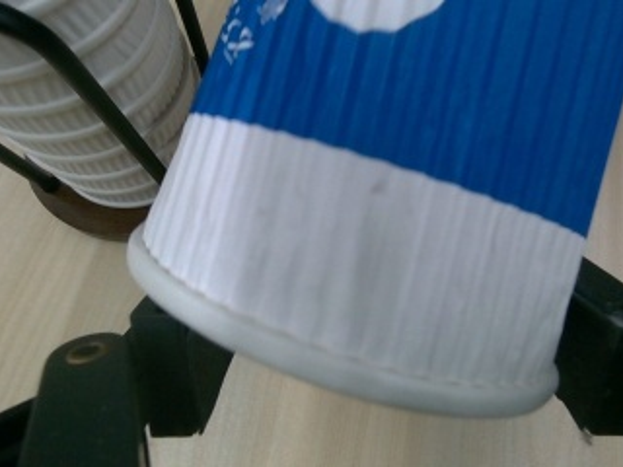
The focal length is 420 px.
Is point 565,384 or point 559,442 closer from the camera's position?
point 565,384

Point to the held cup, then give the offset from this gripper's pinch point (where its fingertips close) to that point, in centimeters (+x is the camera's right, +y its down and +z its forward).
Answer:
(390, 195), offset (-0.4, -1.4, -4.7)

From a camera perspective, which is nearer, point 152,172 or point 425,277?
point 425,277

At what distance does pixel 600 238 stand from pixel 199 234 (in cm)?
22.2

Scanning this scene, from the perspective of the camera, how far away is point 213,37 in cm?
25.0

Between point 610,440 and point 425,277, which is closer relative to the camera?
point 425,277

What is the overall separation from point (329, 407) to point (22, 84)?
15.9 cm

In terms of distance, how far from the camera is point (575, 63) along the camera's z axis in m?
0.067

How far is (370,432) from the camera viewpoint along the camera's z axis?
0.590 ft

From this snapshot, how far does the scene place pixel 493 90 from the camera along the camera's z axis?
0.065 meters

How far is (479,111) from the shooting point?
0.065 meters

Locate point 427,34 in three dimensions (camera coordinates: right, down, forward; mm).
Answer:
(18, -31, 64)

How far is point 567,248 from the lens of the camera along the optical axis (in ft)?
0.236

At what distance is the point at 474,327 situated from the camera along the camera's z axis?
7.0cm

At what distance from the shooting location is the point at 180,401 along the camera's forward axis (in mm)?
74

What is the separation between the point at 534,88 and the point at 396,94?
0.023 meters

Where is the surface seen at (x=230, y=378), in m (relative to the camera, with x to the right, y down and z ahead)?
(-0.035, 0.064, 0.189)

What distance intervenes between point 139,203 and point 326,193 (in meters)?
0.152
